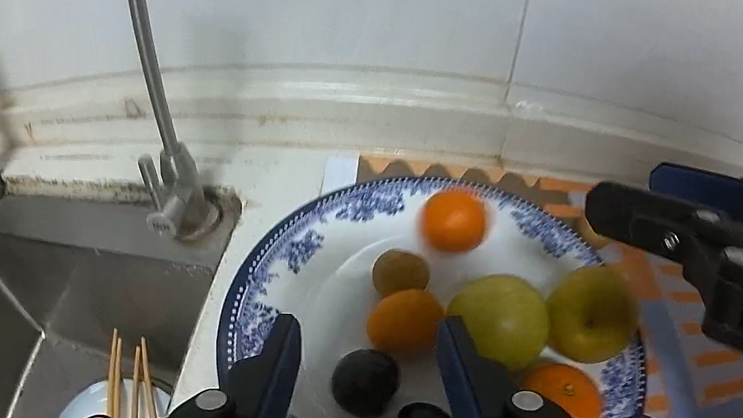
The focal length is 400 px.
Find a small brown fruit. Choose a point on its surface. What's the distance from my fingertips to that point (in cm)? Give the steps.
Where the fingertips would meet: pixel (368, 328), depth ~ 13.1 cm
Small brown fruit: pixel (401, 271), depth ~ 19.1 cm
Forward = object depth - fingertip depth = 19.1 - 13.1 = 6.0 cm
Right of the fingertips ~ 1.6 cm
Down from the fingertips ~ -1.2 cm
Distance = sqrt(forward**2 + right**2 + down**2) = sqrt(6.0**2 + 1.6**2 + (-1.2)**2) = 6.3 cm
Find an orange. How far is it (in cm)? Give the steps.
Position in the image: (454, 222)
Edges: (420, 220), (488, 220)
Apparent size = 488 - 420 = 68 px
True size ~ 3.9 cm
Depth = focal length * true size / apparent size = 400 * 3.9 / 68 = 22.9 cm
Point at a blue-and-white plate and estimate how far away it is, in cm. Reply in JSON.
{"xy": [269, 277], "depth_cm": 20.1}
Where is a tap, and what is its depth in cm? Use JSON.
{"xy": [144, 39], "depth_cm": 16.7}
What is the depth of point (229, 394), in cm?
7.8
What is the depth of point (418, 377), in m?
0.17
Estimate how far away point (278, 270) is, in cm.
20.5
